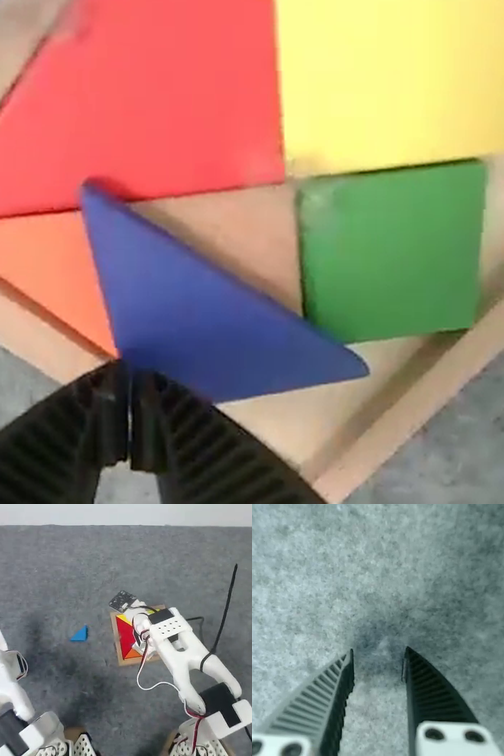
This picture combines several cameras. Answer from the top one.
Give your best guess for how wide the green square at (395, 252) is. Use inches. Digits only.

1.4

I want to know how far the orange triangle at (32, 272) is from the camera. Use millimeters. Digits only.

130

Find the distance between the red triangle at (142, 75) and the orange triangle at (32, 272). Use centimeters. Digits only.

4.4

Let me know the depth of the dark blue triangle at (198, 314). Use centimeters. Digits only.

12.9

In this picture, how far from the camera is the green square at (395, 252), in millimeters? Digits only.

131

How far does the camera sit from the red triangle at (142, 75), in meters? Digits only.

0.117

